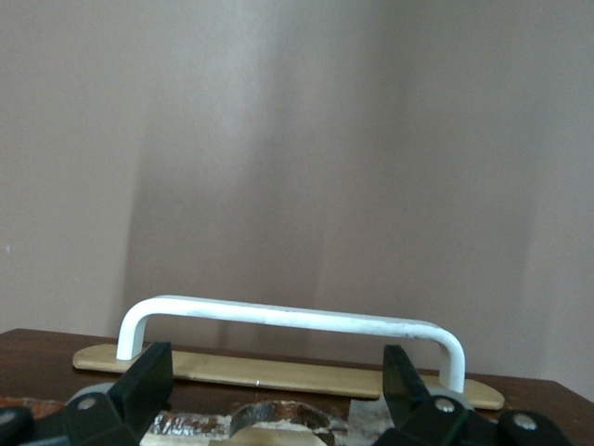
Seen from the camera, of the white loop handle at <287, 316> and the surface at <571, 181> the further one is the surface at <571, 181>.
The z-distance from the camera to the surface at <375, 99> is 31.7 cm.
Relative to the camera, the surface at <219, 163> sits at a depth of 31.8 cm.
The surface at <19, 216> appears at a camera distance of 31.5 cm.
